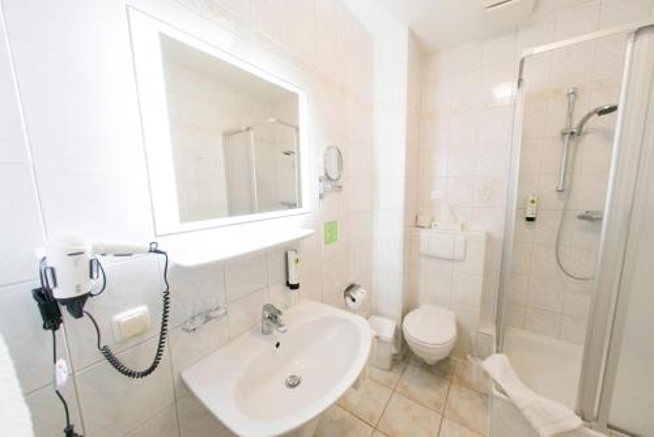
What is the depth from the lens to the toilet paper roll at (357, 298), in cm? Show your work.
Edges: (355, 283), (355, 310)
Actual size parallel to the image plane: about 17.9 cm
Apparent size = 310 - 283 = 27 px
Focal length: about 240 px
Depth = focal length * actual size / apparent size = 240 * 17.9 / 27 = 159.1 cm
